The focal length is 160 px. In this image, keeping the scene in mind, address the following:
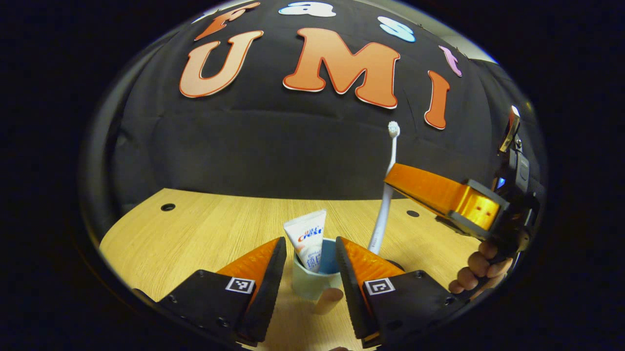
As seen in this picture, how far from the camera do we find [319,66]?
1.177 feet

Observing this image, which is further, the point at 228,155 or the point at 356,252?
the point at 228,155

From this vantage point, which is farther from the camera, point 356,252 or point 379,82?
point 379,82

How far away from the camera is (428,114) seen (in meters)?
0.445

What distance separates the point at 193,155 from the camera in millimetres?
432

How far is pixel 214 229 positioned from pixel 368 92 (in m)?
0.643

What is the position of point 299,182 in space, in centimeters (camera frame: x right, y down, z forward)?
(-4.4, 1.5, 52.7)

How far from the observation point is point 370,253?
0.107m

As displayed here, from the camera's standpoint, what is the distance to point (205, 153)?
1.438 ft

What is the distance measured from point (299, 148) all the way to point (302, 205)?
22.0 centimetres

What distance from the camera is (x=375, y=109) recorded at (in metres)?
0.439

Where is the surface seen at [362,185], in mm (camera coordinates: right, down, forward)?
(188, 31, 561)

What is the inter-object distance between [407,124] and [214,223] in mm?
739

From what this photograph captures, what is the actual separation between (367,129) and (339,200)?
12.36 inches

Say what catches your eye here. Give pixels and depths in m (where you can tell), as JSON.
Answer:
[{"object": "white toothbrush", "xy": [388, 195]}, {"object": "wooden desktop", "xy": [195, 234], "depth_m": 0.295}, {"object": "white toothpaste tube", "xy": [307, 239]}, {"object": "pale blue cup", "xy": [312, 285]}]

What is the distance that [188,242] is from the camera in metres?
0.259

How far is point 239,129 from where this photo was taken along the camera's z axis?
1.393 ft

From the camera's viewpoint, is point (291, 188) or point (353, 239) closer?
point (353, 239)
